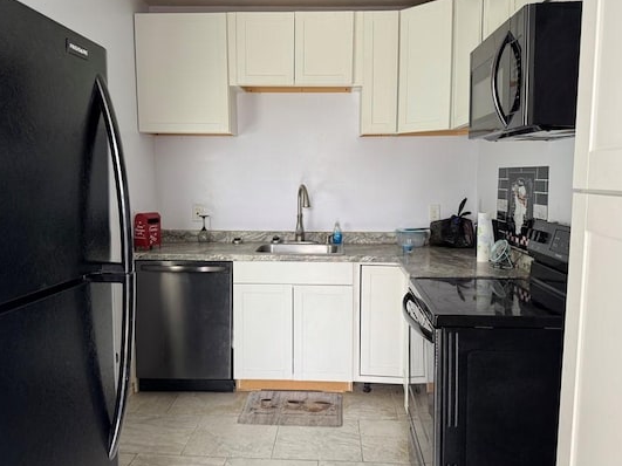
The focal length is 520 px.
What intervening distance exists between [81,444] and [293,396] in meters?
2.08

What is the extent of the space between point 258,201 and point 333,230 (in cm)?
54

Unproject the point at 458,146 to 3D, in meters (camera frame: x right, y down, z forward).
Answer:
(0.97, -0.56, 3.38)

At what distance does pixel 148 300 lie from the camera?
2976mm

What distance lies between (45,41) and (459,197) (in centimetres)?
287

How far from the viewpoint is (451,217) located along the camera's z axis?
3285mm

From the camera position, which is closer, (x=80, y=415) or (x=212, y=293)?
(x=80, y=415)

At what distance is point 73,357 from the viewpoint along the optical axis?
3.45ft

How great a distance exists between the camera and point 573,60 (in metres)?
1.55

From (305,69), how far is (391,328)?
1.60 metres

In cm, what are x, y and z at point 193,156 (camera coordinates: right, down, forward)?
(-79, -51, 345)

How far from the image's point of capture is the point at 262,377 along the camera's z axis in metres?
3.04

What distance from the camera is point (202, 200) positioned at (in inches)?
137

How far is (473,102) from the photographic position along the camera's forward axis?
2.14 metres

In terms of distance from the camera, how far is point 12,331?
2.85 feet

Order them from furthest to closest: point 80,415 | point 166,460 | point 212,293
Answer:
point 212,293, point 166,460, point 80,415

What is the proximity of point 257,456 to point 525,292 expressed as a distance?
55.4 inches

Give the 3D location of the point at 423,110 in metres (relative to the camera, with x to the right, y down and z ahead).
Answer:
(0.64, -0.70, 2.94)

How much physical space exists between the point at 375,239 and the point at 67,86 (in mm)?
2611

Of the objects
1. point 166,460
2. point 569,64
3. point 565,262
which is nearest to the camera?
point 569,64

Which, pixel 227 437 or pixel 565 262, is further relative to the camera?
pixel 227 437

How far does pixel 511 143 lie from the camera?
2.71m

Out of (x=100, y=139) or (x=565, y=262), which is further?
(x=565, y=262)
